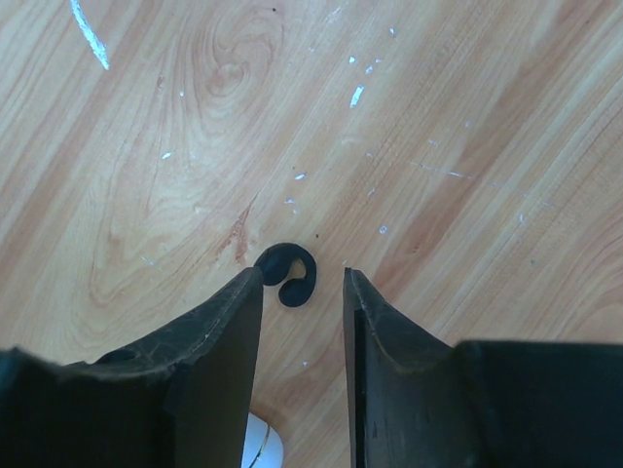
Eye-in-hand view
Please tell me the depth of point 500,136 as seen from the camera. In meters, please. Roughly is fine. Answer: Approx. 0.16 m.
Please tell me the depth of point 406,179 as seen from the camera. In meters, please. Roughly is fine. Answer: Approx. 0.17 m.
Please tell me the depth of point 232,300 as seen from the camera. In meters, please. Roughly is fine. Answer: Approx. 0.11 m.
